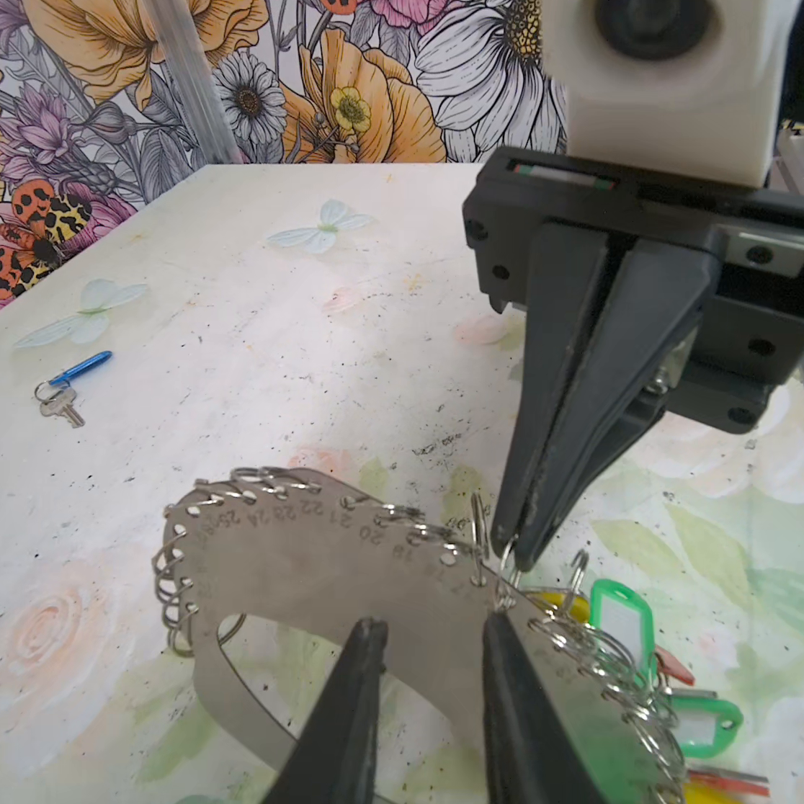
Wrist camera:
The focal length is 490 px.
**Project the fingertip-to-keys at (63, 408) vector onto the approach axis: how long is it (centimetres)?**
26.5 cm

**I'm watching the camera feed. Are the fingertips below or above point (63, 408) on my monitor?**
below

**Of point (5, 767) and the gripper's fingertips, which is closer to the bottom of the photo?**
point (5, 767)

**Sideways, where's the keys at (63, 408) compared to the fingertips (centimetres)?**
28.1 cm to the left

